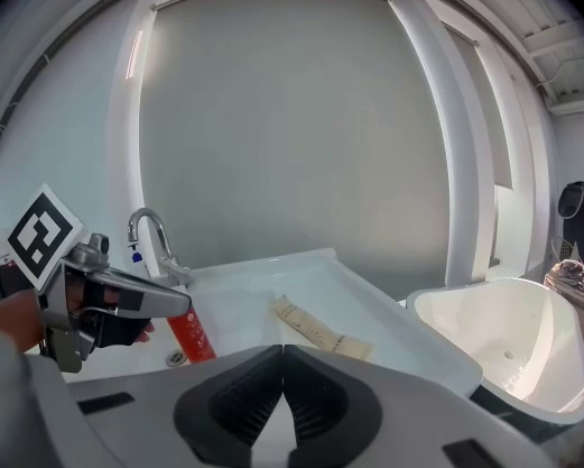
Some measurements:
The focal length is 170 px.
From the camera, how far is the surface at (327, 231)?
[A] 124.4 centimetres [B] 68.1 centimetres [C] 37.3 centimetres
B
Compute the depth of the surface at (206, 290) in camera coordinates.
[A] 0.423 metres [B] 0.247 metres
A
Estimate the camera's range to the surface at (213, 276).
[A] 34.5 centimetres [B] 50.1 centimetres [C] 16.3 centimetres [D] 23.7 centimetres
B
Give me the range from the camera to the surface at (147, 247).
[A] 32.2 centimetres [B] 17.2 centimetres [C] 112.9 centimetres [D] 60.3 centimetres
D
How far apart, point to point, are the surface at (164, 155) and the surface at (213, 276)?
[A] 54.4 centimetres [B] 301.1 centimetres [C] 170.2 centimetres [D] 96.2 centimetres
A
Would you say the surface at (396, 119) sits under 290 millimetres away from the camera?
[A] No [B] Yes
A
